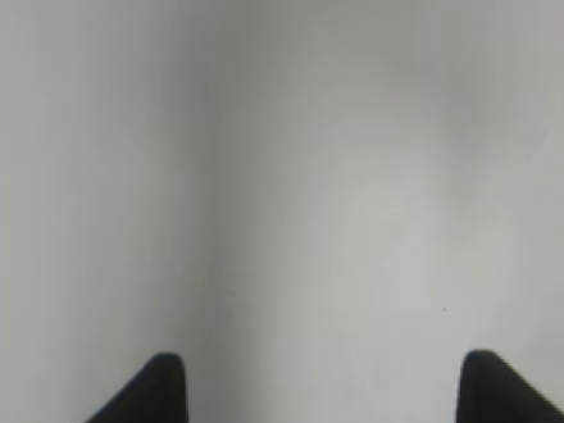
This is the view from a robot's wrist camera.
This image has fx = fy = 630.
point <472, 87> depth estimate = 10 inches
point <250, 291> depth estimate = 11 inches
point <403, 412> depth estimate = 11 inches
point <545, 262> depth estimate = 10 inches
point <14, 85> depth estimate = 11 inches
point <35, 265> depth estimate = 11 inches
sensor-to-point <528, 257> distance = 10 inches
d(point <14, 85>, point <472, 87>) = 7 inches
